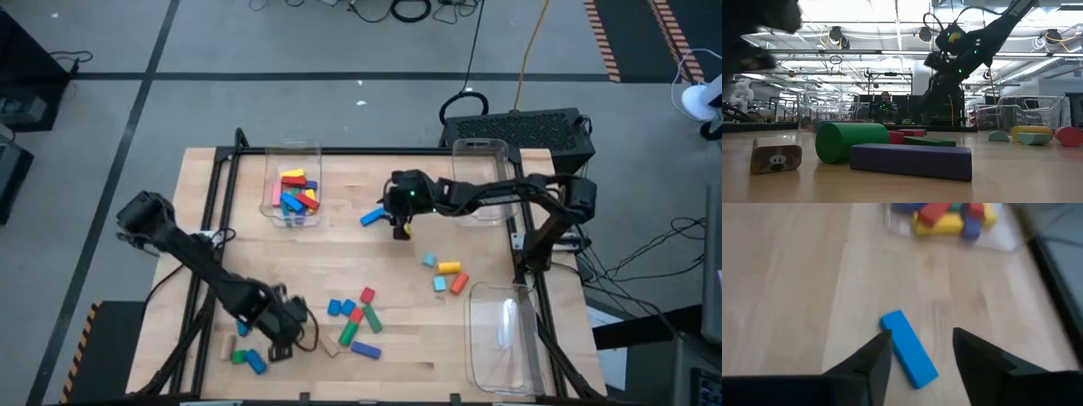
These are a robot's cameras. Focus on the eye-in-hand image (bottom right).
Tell me how to nudge the arm so it's aiming right at the flat light-blue wooden bar at pixel (x=908, y=349). I need it in inches. Roughly is fine. Reply in plain English.
Slide 0 inches left and 2 inches down.

From where this photo was taken, how far away is the flat light-blue wooden bar at pixel (x=908, y=349) (inches)? Roughly is fine. Reply in plain English.
Estimated at 7 inches.

